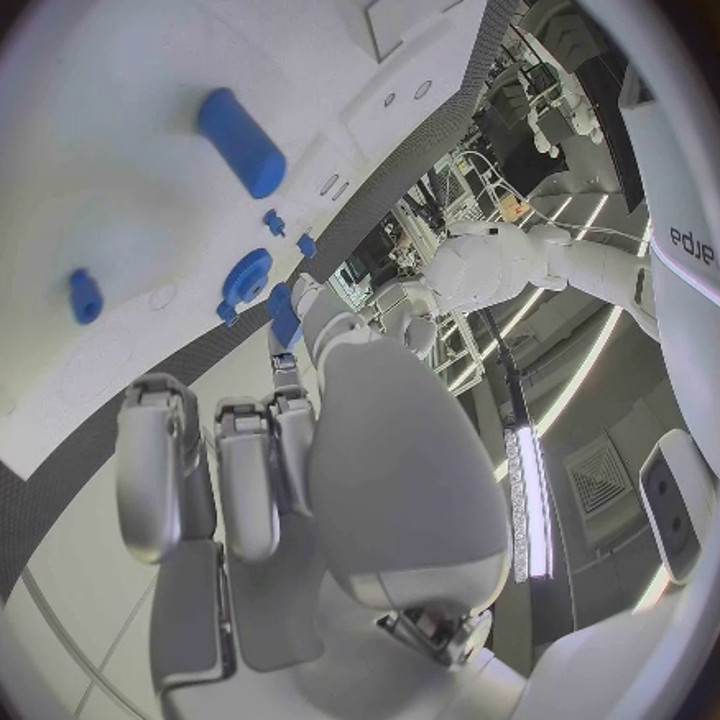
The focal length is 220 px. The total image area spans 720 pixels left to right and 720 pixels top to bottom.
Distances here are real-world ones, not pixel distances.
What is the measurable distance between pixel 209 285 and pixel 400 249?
1.879 meters

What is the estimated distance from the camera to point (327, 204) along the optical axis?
0.240m

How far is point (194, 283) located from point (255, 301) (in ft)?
0.579

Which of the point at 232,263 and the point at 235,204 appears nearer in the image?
the point at 235,204

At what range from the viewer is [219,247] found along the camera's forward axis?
0.473ft

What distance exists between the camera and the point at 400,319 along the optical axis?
0.930ft

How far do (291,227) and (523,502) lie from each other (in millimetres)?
758

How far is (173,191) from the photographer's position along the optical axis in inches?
2.65

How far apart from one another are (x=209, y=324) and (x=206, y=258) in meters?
0.113

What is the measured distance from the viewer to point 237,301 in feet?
0.715

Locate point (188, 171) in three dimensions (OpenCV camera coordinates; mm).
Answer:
(-74, -69, 67)

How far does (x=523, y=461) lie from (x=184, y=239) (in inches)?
31.97

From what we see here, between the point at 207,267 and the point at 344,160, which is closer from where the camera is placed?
the point at 207,267

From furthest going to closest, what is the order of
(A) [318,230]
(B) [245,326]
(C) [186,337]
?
(B) [245,326] → (A) [318,230] → (C) [186,337]

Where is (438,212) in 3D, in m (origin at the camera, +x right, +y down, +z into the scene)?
(0.286, -0.423, 0.717)

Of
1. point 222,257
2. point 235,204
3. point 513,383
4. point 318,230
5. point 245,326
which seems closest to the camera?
point 235,204

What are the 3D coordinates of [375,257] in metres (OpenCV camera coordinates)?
(0.151, -0.753, 1.967)

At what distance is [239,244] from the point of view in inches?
6.52

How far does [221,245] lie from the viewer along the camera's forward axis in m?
0.145

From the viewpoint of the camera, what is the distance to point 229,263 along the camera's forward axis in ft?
0.573

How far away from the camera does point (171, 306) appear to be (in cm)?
13.6

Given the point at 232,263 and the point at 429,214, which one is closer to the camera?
the point at 232,263

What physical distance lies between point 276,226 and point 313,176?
0.049 meters
